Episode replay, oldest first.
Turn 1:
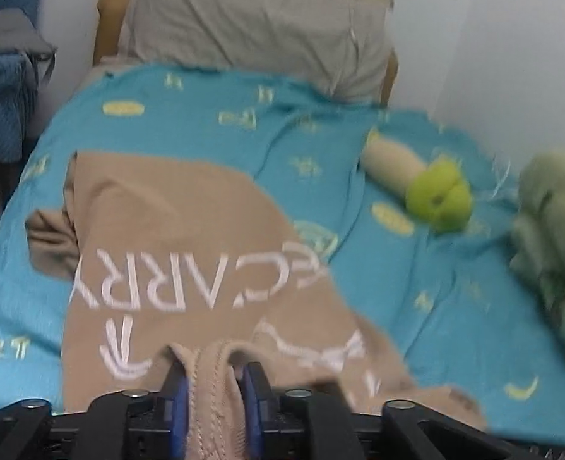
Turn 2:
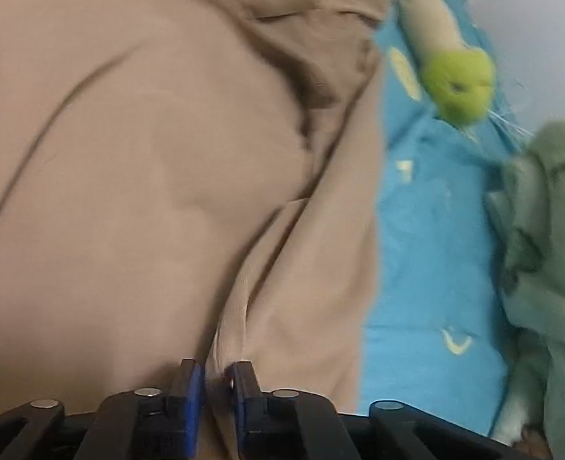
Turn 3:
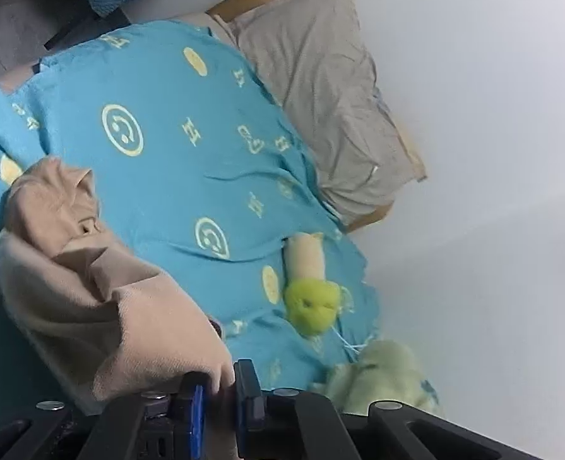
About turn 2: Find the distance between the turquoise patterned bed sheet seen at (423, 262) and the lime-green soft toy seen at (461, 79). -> 31.7 cm
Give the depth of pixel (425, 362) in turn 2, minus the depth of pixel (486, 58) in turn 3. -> -105.5 cm
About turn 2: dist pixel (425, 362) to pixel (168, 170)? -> 21.9 cm
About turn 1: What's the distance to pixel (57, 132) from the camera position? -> 64.9 cm
